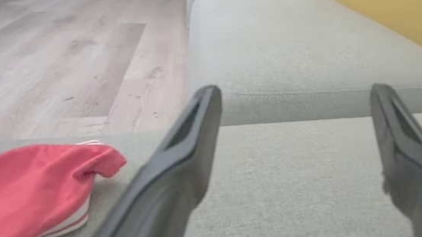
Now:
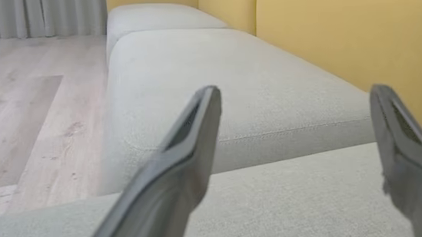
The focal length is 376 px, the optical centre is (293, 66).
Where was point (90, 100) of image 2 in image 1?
[169, 49]
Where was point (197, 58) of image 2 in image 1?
[276, 14]
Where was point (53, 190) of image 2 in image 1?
[137, 125]
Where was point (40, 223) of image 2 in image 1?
[145, 143]
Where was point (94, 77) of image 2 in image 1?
[173, 28]
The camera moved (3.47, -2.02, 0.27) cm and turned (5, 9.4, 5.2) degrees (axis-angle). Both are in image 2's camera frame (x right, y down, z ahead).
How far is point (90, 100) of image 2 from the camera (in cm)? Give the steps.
Same point in image 1: (169, 49)
Lens distortion: small
Without the rotation = (169, 49) rotated by (-5, -9.4, -5.2) degrees = (96, 97)
Disparity in x = 96 - 90 = 6 px, too small to triangulate
Depth: about 175.6 cm
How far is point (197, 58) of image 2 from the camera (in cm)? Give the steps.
Same point in image 1: (276, 14)
Lens distortion: small
Without the rotation = (276, 14) rotated by (-5, -9.4, -5.2) degrees = (210, 51)
Disparity in x = 210 - 197 = 13 px
Pixels from centre = 210 - 293 = -83 px
Depth = (focal length * move right - pixels from centre * move ahead) / disparity = (376 * 3.47 - (-83) * 0.27) / 13 = (1304.72 - (-22.41)) / 13 = 1327.13 / 13 = 102.1 cm
